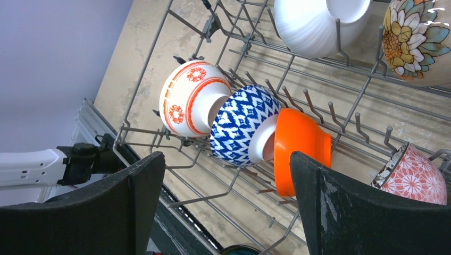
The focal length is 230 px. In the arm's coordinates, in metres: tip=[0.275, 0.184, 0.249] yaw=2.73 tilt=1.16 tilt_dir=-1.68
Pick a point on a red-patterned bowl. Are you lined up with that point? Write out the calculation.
Red-patterned bowl: pixel (409, 178)
Where the gripper would land if lowered straight down: (319, 163)
Gap right in the image ≈ 0.098 m
Gap up in the image ≈ -0.016 m
Image right, in the arm's axes = (cos(yaw), sin(yaw)) = (cos(2.73), sin(2.73)) = (-0.916, 0.400)
Image up, in the arm's axes = (-sin(yaw), cos(yaw)) = (-0.400, -0.916)
Move = gap right × image right + gap up × image up = 0.098 × (-0.916, 0.400) + (-0.016) × (-0.400, -0.916) = (-0.083, 0.054) m
New position = tip + move = (0.275, 0.184) + (-0.083, 0.054) = (0.192, 0.238) m
Length of the move = √((-0.083)² + 0.054²) = 0.099 m
Lined up (within 0.02 m)? 0.099 ≥ 0.02, so no
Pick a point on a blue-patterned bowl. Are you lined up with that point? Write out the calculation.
Blue-patterned bowl: pixel (243, 128)
Where the gripper would land if lowered straight down: (319, 163)
Gap right in the image ≈ -0.048 m
Gap up in the image ≈ 0.038 m
Image right, in the arm's axes = (cos(yaw), sin(yaw)) = (cos(2.73), sin(2.73)) = (-0.916, 0.400)
Image up, in the arm's axes = (-sin(yaw), cos(yaw)) = (-0.400, -0.916)
Move = gap right × image right + gap up × image up = -0.048 × (-0.916, 0.400) + 0.038 × (-0.400, -0.916) = (0.029, -0.054) m
New position = tip + move = (0.275, 0.184) + (0.029, -0.054) = (0.304, 0.130) m
Length of the move = √(0.029² + (-0.054)²) = 0.061 m
Lined up (within 0.02 m)? 0.061 ≥ 0.02, so no
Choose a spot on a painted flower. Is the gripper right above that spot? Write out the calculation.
Painted flower: pixel (412, 39)
Where the gripper would land if lowered straight down: (319, 163)
Gap right in the image ≈ 0.114 m
Gap up in the image ≈ 0.103 m
Image right, in the arm's axes = (cos(yaw), sin(yaw)) = (cos(2.73), sin(2.73)) = (-0.916, 0.400)
Image up, in the arm's axes = (-sin(yaw), cos(yaw)) = (-0.400, -0.916)
Move = gap right × image right + gap up × image up = 0.114 × (-0.916, 0.400) + 0.103 × (-0.400, -0.916) = (-0.146, -0.049) m
New position = tip + move = (0.275, 0.184) + (-0.146, -0.049) = (0.129, 0.135) m
Length of the move = √((-0.146)² + (-0.049)²) = 0.154 m
Lined up (within 0.02 m)? 0.154 ≥ 0.02, so no
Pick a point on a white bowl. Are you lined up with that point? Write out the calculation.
White bowl: pixel (304, 17)
Where the gripper would land if lowered straight down: (319, 163)
Gap right in the image ≈ 0.024 m, ignoring height (the point only appears left of the landing spot because of the viewpoint)
Gap up in the image ≈ 0.157 m
Image right, in the arm's axes = (cos(yaw), sin(yaw)) = (cos(2.73), sin(2.73)) = (-0.916, 0.400)
Image up, in the arm's axes = (-sin(yaw), cos(yaw)) = (-0.400, -0.916)
Move = gap right × image right + gap up × image up = 0.024 × (-0.916, 0.400) + 0.157 × (-0.400, -0.916) = (-0.085, -0.134) m
New position = tip + move = (0.275, 0.184) + (-0.085, -0.134) = (0.190, 0.050) m
Length of the move = √((-0.085)² + (-0.134)²) = 0.159 m
Lined up (within 0.02 m)? 0.159 ≥ 0.02, so no
